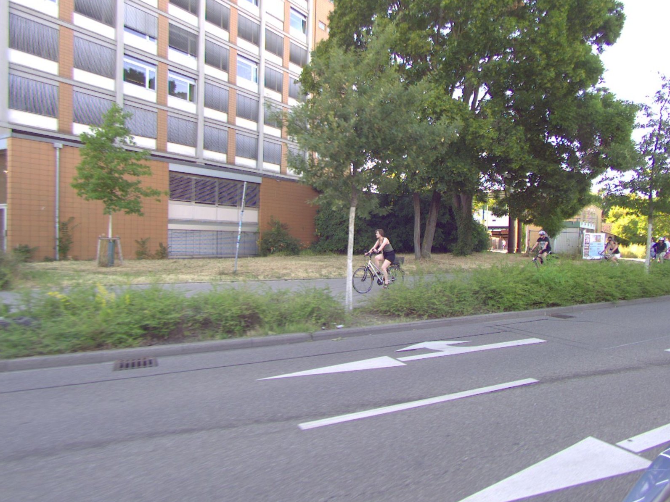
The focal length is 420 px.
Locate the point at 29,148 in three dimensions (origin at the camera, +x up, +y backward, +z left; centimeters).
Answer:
(395, -1682, 1226)

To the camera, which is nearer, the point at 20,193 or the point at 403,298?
the point at 403,298

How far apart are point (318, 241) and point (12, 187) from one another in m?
16.9

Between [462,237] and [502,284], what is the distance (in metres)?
17.0

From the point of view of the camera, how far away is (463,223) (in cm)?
2598

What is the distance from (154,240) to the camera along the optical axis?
67.7ft

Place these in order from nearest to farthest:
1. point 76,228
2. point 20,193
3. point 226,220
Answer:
point 20,193, point 76,228, point 226,220

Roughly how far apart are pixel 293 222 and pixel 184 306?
20773 mm

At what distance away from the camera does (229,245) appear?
78.8ft

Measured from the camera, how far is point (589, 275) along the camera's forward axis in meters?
11.1

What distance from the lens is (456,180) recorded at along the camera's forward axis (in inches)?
767

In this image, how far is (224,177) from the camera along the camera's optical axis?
23.7m

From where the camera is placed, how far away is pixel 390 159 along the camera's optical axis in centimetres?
794

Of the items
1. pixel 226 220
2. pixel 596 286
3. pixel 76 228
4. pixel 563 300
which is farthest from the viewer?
pixel 226 220

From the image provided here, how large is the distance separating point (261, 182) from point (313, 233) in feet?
17.6

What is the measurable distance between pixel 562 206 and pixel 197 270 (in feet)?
62.1

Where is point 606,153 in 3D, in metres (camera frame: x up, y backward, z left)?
(3.79, -16.69, -10.95)

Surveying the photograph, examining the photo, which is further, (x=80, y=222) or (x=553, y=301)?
(x=80, y=222)

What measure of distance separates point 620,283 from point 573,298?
2.06 metres

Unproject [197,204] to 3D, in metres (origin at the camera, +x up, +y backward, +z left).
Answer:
(2.42, -22.55, 7.41)

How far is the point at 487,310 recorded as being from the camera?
30.3 ft

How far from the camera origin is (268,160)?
42.5 meters

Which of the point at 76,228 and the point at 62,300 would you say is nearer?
the point at 62,300
